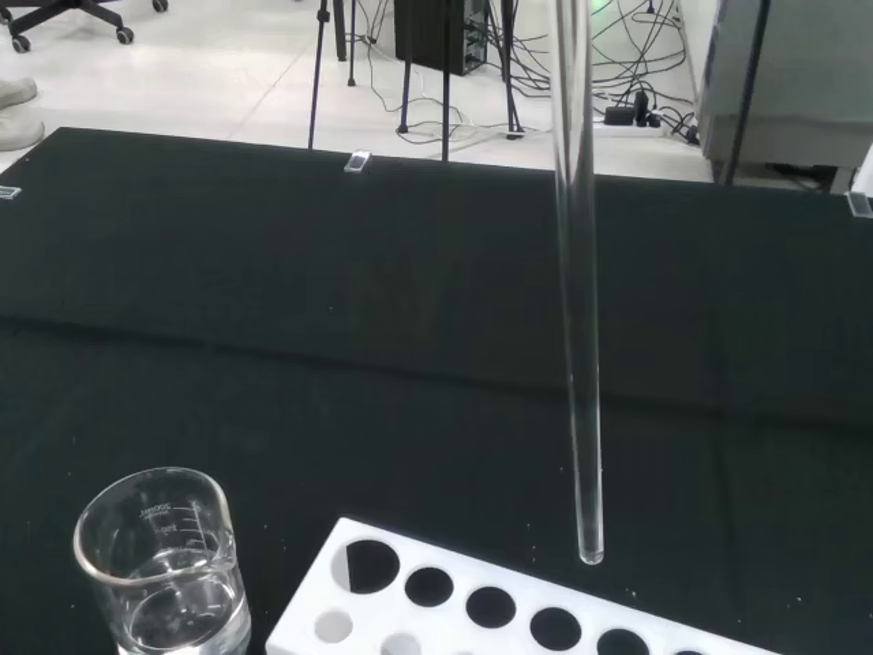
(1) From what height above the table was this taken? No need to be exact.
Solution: about 0.40 m
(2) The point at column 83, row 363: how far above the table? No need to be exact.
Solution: about 0.00 m
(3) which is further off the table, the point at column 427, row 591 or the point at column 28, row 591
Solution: the point at column 427, row 591
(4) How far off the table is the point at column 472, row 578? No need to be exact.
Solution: about 0.08 m
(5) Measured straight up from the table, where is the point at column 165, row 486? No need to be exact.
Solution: about 0.09 m
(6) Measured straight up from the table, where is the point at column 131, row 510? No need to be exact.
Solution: about 0.08 m
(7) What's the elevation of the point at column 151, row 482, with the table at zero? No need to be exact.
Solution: about 0.09 m
